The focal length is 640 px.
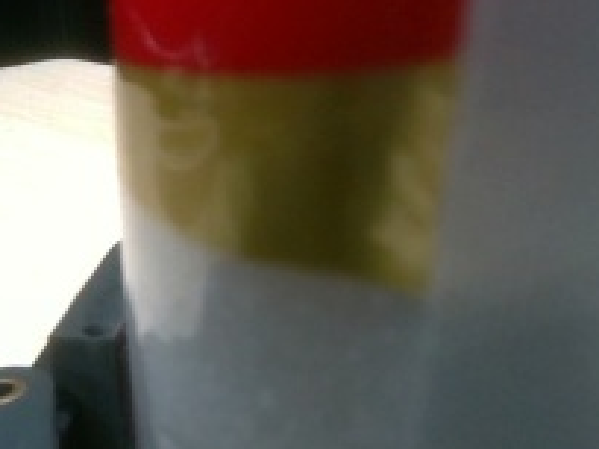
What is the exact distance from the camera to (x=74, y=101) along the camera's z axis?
0.53 meters

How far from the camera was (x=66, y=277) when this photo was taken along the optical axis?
0.28 m

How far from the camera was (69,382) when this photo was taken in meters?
0.07

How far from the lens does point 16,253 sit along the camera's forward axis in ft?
0.98

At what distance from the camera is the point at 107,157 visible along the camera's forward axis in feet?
1.36

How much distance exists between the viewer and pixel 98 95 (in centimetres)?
54.5
